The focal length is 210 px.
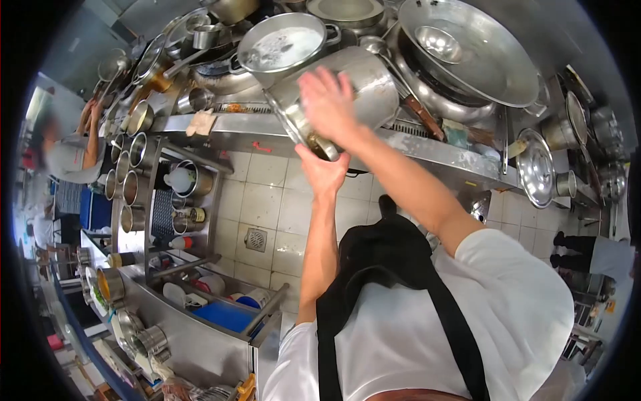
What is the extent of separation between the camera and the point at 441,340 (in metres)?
0.137

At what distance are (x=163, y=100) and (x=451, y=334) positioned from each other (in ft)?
4.351

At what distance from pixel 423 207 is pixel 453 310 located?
0.603ft

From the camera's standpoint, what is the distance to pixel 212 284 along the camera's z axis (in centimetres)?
118.8

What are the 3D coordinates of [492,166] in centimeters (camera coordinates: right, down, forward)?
(60.9, -11.7, 58.8)

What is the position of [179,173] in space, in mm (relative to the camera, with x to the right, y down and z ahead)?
(-901, -147, 996)

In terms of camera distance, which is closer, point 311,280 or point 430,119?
point 311,280

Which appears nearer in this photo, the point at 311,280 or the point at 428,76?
the point at 311,280

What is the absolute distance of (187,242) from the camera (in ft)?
3.881

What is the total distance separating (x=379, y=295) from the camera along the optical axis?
0.279 metres

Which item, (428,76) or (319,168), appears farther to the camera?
(428,76)

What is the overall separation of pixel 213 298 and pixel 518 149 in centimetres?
164.0

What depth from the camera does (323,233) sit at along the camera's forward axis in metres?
0.416

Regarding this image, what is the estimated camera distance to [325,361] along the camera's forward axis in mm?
194

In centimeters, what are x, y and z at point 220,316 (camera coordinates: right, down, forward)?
(-51.5, 55.8, 75.3)

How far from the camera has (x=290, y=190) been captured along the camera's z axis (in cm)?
146.2

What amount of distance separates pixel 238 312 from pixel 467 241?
3.395 feet

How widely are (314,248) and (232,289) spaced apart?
1148 millimetres

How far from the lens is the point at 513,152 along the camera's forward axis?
21.40 inches

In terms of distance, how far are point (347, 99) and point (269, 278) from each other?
1412 mm

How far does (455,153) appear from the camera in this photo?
23.93 inches
